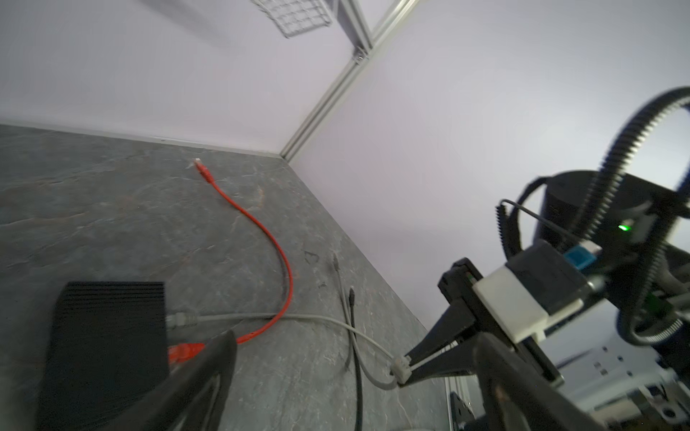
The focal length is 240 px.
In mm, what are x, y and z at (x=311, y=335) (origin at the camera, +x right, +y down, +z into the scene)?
(-57, 176, 370)

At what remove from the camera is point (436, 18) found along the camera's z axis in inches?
26.09

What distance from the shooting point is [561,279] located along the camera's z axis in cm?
11.9

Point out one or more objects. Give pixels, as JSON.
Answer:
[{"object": "red cable", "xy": [261, 227]}]

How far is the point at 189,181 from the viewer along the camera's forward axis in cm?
39.7

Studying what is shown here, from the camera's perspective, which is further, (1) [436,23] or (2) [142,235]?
(1) [436,23]

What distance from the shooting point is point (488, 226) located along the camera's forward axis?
0.701 m

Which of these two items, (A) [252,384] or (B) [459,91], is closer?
(A) [252,384]

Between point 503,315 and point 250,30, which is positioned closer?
point 503,315

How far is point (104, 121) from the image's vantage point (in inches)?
13.87

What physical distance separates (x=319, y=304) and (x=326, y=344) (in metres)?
0.069

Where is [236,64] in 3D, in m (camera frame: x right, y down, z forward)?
(-0.211, -0.257, 0.452)

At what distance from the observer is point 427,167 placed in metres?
0.723

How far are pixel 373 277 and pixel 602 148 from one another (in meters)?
0.653

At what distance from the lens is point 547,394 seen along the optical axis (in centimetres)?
7.0

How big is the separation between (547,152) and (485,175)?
154 millimetres

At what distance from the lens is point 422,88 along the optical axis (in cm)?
69.7

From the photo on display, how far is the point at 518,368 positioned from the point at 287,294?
0.357m
